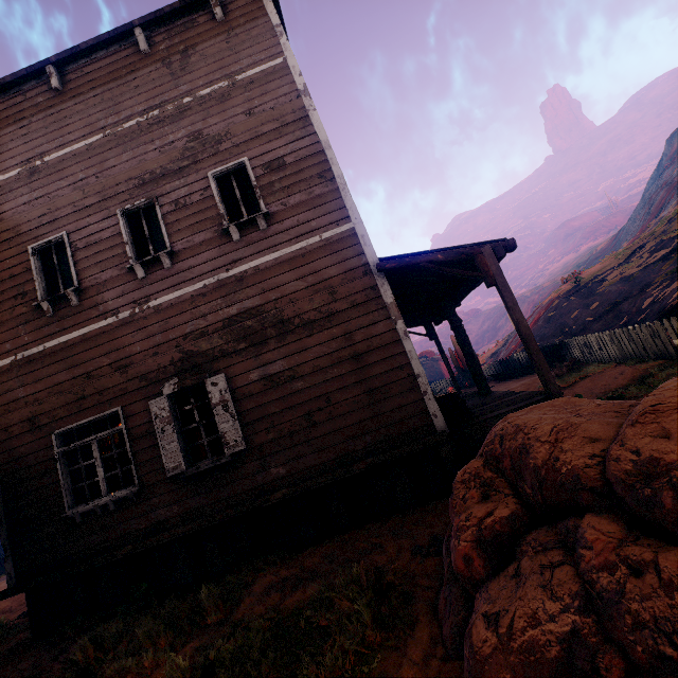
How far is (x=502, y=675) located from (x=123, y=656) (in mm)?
4438

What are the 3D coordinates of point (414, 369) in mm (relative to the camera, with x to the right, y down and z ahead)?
(1287, 513, 5762)

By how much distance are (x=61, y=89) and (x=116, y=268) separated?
4559 millimetres

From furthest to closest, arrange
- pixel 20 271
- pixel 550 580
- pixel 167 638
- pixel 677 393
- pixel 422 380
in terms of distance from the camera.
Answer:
pixel 20 271 → pixel 422 380 → pixel 167 638 → pixel 677 393 → pixel 550 580

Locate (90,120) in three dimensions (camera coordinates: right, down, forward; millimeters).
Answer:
(-5362, -4721, 7316)

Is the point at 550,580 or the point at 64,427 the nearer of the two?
the point at 550,580

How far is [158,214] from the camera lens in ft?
22.1

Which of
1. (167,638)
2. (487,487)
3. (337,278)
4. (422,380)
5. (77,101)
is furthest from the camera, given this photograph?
(77,101)

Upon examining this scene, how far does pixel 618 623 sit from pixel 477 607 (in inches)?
31.7

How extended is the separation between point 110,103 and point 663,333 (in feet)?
45.5

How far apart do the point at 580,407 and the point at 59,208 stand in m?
9.46

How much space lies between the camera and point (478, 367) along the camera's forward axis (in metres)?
8.47

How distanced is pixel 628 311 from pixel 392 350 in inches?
603

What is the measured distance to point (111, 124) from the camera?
725 cm

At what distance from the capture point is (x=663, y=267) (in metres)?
15.5

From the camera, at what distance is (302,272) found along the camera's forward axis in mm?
6270

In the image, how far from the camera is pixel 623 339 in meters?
9.91

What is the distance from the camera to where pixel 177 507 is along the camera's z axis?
5855mm

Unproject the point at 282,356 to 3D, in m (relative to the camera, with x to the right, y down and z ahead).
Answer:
(-1.01, 0.31, 6.06)

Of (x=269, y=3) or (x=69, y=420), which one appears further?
(x=269, y=3)

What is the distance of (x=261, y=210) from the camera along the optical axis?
21.6 feet

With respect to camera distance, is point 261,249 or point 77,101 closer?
point 261,249

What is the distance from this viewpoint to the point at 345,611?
306cm
